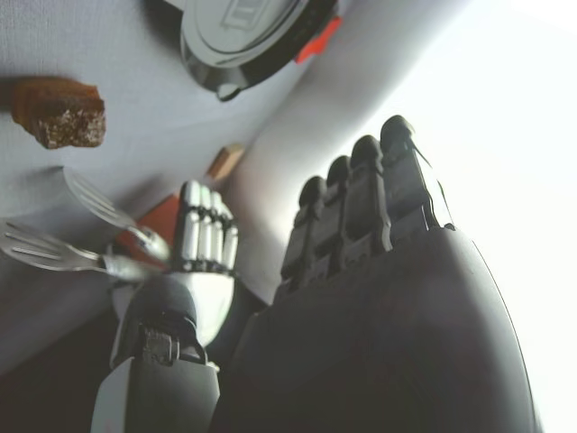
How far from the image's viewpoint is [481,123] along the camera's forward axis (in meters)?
0.36

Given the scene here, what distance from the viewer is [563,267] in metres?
0.41

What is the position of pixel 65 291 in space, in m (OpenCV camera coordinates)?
(-0.359, 0.091, 0.433)

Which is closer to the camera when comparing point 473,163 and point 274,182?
point 473,163

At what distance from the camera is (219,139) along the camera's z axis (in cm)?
37.9

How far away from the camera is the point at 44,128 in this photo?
15.0 centimetres

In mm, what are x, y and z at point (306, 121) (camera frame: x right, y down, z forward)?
(-4, -158, 429)

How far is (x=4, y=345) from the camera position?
0.43m

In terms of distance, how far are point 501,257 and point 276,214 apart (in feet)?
1.19

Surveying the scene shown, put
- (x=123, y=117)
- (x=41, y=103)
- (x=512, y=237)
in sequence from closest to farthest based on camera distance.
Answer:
(x=41, y=103) → (x=123, y=117) → (x=512, y=237)

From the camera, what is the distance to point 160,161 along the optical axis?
322mm

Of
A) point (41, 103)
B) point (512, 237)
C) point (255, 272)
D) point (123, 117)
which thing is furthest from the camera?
point (255, 272)

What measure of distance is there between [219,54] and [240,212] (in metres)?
0.34

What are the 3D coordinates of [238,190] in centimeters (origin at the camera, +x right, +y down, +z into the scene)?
(-12.7, -7.2, 53.8)

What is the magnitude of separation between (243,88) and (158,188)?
0.18 meters

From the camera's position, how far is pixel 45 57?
15.2 cm

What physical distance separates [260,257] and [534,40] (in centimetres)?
51.7

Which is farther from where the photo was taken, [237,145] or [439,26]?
[237,145]

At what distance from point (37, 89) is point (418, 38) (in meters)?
0.35

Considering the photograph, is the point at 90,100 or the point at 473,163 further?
the point at 473,163

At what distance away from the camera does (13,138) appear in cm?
17.7

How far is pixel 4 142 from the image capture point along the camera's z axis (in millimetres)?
176

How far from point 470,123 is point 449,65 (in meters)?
0.07
